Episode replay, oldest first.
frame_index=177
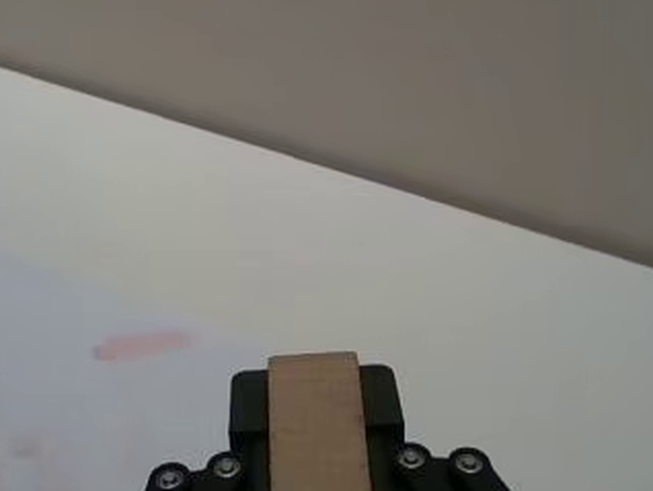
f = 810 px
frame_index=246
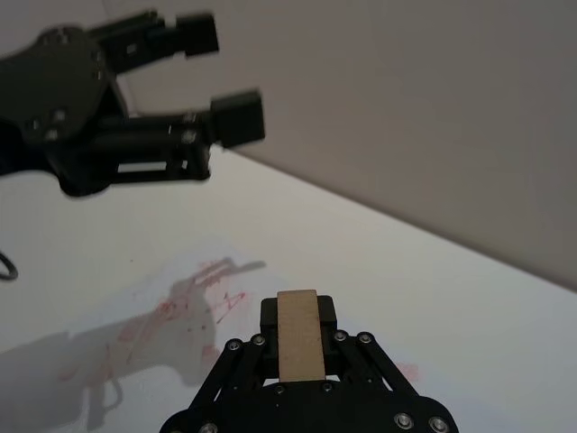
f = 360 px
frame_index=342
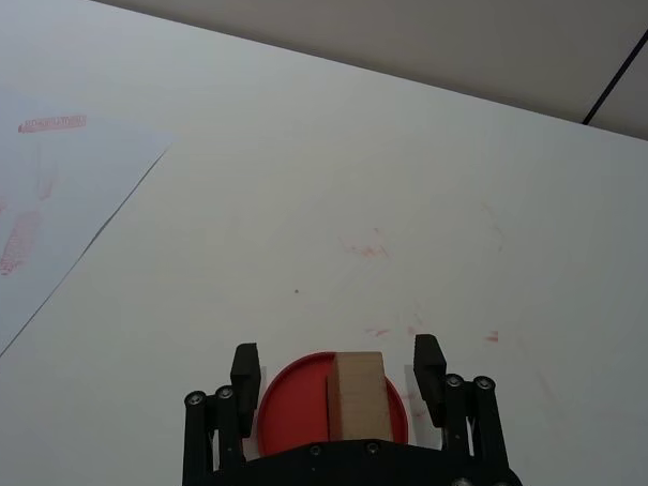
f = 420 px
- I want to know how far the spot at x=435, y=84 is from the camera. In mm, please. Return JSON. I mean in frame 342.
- {"answer_mm": 383}
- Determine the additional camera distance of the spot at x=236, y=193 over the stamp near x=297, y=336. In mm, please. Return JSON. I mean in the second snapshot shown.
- {"answer_mm": 273}
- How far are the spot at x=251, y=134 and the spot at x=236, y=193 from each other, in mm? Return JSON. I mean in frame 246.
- {"answer_mm": 266}
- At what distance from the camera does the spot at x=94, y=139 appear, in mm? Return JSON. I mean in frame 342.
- {"answer_mm": 285}
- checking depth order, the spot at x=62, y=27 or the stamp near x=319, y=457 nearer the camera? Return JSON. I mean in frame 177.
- {"answer": "stamp near x=319, y=457"}
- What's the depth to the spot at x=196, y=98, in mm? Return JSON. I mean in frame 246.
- {"answer_mm": 507}
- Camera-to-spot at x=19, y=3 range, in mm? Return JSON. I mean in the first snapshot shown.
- {"answer_mm": 490}
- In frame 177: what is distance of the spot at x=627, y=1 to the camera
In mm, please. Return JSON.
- {"answer_mm": 360}
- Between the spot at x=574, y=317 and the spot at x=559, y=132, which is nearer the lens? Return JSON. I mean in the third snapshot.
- {"answer": "spot at x=574, y=317"}
